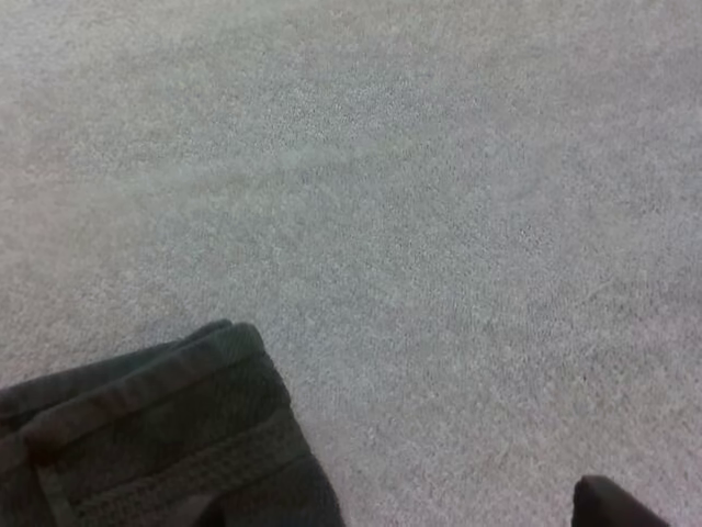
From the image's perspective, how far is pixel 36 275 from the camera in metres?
0.36

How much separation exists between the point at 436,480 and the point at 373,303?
0.10 metres

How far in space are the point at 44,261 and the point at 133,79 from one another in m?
0.12

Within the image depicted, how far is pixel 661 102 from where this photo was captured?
40.3 centimetres

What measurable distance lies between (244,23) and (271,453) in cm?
26.4

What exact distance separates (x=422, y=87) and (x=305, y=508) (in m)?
0.25

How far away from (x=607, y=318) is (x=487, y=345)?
6.6 centimetres

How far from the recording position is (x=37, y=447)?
33.3 centimetres

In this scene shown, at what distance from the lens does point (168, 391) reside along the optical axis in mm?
340

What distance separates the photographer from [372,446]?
33.4 cm

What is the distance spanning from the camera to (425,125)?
39.0 cm

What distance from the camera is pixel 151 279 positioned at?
0.36 meters

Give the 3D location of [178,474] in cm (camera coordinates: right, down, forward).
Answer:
(-9.2, 9.9, 33.4)

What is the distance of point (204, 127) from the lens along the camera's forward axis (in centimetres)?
38.8

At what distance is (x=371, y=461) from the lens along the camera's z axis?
33.3 centimetres

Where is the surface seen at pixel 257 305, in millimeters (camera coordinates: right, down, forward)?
(-56, 16, 354)

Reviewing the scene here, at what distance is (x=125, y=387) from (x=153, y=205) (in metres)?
0.10

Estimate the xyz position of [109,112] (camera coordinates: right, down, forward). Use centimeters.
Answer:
(-15.0, -9.6, 39.7)
